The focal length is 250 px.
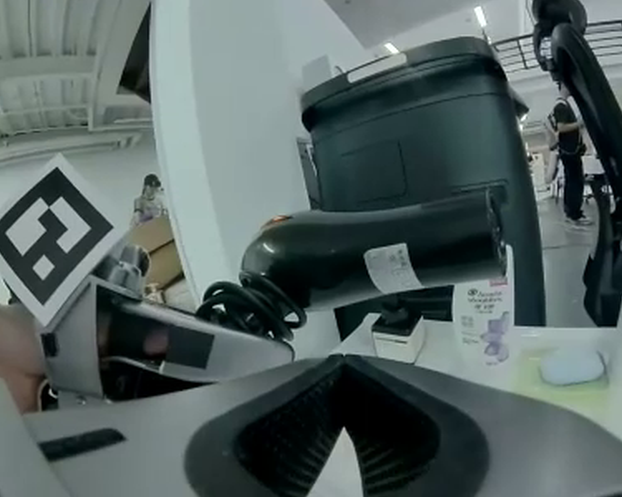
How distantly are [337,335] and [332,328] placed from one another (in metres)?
0.032

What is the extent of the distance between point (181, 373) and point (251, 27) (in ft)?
2.258

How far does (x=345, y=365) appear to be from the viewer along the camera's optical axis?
0.097m

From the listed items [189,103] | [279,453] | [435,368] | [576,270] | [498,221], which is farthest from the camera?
[576,270]

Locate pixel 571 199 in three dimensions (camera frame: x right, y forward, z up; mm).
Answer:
(3186, 2101, 586)

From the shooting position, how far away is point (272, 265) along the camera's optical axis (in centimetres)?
17.1

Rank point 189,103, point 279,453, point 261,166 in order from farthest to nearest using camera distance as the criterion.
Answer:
point 261,166 > point 189,103 > point 279,453

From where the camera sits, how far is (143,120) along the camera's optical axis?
2816mm

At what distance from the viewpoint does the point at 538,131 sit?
334.4 cm

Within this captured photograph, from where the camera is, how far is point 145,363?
0.386 feet

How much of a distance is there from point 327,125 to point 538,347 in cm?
63.6

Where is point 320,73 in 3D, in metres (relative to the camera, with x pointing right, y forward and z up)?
(0.046, 1.713, 1.363)

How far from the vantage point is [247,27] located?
46.8 centimetres

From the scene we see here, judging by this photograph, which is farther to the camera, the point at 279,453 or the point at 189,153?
the point at 189,153

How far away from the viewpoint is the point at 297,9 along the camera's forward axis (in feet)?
6.213

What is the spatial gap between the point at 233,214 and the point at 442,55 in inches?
19.66

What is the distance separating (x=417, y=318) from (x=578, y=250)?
2547mm

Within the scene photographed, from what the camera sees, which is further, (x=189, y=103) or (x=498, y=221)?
(x=189, y=103)

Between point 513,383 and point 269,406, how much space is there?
0.357m

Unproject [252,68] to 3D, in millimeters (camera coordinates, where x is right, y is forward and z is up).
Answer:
(-140, 487, 398)

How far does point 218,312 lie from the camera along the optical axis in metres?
0.170

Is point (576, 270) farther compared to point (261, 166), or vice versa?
point (576, 270)

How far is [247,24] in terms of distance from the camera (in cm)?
46.7
